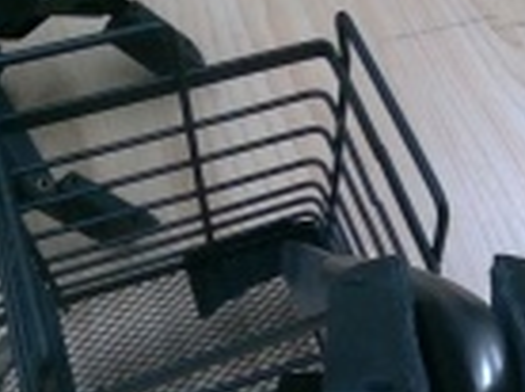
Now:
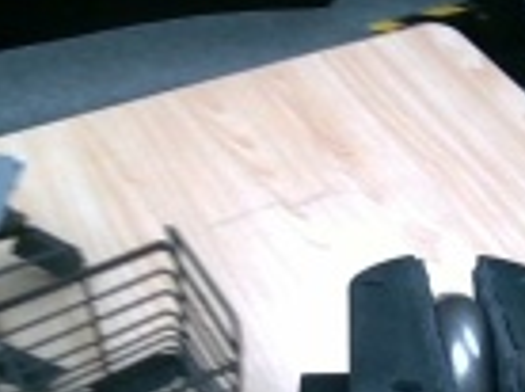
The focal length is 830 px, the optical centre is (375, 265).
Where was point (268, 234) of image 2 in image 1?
[463, 62]
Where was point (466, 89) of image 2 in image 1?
out of view
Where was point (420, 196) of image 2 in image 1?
out of view
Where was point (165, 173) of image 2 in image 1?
out of view
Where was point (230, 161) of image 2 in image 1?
out of view
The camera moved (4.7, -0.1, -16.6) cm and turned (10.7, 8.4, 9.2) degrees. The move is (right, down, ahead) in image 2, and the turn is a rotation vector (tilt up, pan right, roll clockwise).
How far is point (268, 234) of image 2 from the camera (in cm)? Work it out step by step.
Match in image 1: (463, 62)
Lens distortion: small
Corrected for the turn = (463, 62) rotated by (-10.7, -8.4, -9.2) degrees = (320, 219)
Shift in x = 320 − 268 = 52 px
Pixels from centre = 320 − 375 = -55 px
Depth = (focal length × move right − pixels from centre × move ahead) ÷ shift = (830 × 4.7 − (-55) × (-16.6)) ÷ 52 = (3901 − 913) ÷ 52 = 2988 ÷ 52 = 57.5 cm
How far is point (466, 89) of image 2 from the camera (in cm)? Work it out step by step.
Match in image 1: out of view, so can't triangulate
Depth ≈ 70.9 cm
